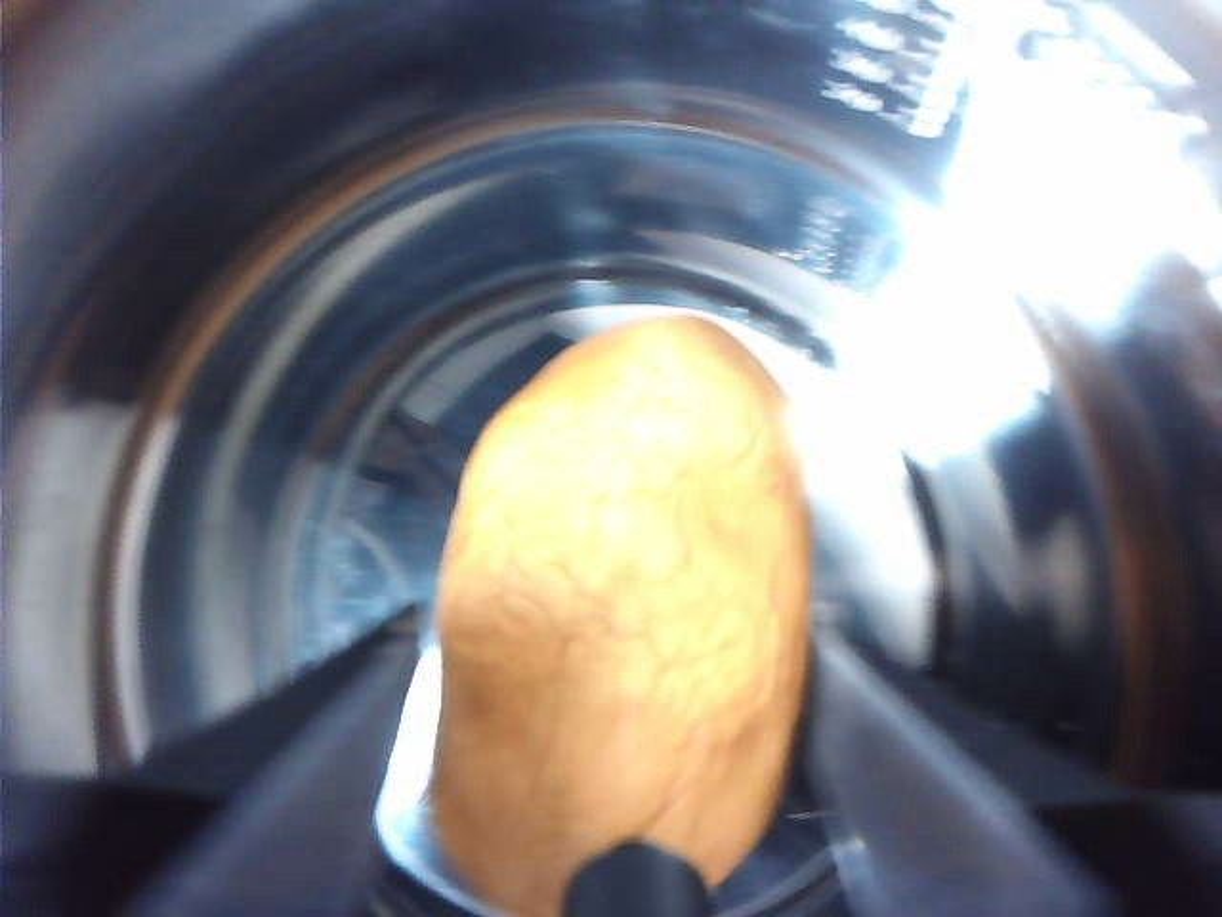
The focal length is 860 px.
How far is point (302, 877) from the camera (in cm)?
9.1
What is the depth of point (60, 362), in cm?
14.2
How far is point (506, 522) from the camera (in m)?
0.105
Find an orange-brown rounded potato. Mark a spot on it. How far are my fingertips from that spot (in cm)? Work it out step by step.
Where the fingertips would meet: pixel (625, 621), depth ≈ 13.4 cm
Orange-brown rounded potato: pixel (625, 568), depth ≈ 10.0 cm
Ahead = object depth - fingertip depth = 10.0 - 13.4 = -3.4 cm
Right of the fingertips ≈ 0.0 cm
Down from the fingertips ≈ -1.3 cm
Distance = √(ahead² + right² + down²) = √((-3.4)² + 0.0² + (-1.3)²) = 3.6 cm
